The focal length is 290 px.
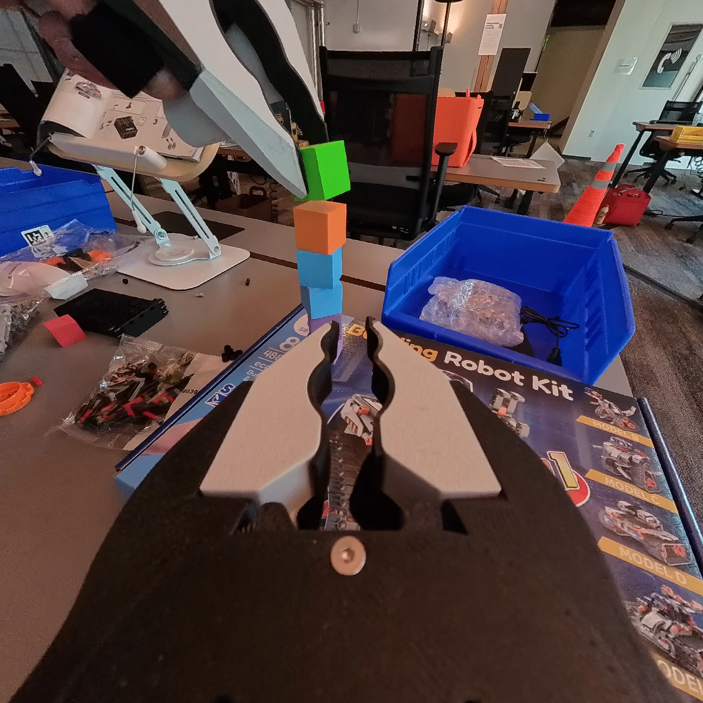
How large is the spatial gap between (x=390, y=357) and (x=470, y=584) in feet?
0.226

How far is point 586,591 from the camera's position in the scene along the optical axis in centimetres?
4.9

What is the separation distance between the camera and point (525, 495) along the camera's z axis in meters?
0.063

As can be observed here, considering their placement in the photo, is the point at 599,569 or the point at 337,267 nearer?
the point at 599,569

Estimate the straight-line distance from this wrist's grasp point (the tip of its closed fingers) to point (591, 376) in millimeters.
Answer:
236

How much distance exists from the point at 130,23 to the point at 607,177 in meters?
3.269

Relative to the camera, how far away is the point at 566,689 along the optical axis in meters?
0.037

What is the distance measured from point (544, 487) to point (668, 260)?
3526mm

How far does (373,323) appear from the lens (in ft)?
0.417

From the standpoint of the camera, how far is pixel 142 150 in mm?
353

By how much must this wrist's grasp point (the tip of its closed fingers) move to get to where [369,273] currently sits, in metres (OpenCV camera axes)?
(0.031, -0.123, 0.367)

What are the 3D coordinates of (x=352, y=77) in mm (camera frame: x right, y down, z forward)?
(3, -988, 1062)

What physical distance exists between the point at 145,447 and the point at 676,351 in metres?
2.225

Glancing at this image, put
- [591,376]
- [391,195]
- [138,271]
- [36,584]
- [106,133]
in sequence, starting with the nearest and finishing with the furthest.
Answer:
1. [36,584]
2. [591,376]
3. [106,133]
4. [138,271]
5. [391,195]

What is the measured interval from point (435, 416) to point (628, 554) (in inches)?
6.51

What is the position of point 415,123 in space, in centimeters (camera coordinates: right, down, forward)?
(24.8, -88.0, 114.0)

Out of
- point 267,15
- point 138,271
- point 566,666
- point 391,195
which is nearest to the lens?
point 566,666

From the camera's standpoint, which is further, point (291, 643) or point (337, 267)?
point (337, 267)

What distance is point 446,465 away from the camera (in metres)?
0.068

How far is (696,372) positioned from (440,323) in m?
1.858

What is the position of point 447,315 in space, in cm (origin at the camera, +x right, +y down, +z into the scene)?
(11.4, -4.2, 34.9)

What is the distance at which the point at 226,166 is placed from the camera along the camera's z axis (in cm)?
208.6

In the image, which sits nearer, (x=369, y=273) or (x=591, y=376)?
(x=591, y=376)

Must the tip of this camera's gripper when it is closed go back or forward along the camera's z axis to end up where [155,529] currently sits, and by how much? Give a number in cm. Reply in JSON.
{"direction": "back", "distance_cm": 9.6}

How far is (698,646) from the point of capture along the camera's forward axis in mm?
128

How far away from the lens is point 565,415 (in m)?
0.222

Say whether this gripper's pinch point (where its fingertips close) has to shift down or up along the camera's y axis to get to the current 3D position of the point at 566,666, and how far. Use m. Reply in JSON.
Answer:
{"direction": "down", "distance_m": 0.056}
